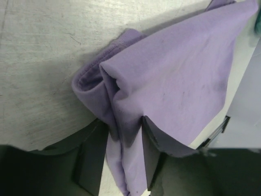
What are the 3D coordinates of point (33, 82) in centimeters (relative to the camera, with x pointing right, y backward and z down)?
(-5.7, -9.4, -1.0)

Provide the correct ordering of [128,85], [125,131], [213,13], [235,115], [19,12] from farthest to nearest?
[235,115] > [213,13] > [125,131] > [128,85] > [19,12]

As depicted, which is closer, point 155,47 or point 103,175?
point 155,47

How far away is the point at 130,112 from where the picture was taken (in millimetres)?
127

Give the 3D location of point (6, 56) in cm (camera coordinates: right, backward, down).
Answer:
(-6.2, -8.1, -2.2)

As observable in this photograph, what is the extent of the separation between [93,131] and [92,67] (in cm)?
4.4

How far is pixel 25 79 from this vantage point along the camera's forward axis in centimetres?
9.1

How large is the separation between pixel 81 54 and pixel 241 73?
1.937 feet

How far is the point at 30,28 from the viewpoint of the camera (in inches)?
3.26

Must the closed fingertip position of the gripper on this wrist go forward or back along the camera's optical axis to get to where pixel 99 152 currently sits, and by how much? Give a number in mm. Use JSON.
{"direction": "back", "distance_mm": 39}

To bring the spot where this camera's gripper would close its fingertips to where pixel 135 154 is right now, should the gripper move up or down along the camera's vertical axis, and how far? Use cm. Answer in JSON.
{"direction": "down", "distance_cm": 4.0}

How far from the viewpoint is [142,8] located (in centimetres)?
13.0

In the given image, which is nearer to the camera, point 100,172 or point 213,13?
point 100,172

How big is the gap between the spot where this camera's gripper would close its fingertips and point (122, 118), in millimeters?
26

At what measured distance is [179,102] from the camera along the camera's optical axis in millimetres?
205

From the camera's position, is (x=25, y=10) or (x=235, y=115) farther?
(x=235, y=115)

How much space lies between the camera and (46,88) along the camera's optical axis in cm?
10.1

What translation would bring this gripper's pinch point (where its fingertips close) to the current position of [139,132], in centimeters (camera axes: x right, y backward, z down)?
(1.6, -0.6, 1.5)

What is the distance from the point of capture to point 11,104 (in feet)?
0.30

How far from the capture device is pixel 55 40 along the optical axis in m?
0.09

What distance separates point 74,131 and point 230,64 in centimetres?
29.2

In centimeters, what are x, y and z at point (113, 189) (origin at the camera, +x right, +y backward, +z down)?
(-2.1, -22.4, 12.8)

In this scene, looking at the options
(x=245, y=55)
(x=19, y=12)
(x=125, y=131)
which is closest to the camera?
(x=19, y=12)

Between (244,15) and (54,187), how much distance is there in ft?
0.88

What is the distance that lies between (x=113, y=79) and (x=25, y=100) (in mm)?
55

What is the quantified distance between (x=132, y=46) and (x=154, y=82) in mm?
41

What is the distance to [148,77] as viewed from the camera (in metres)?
0.12
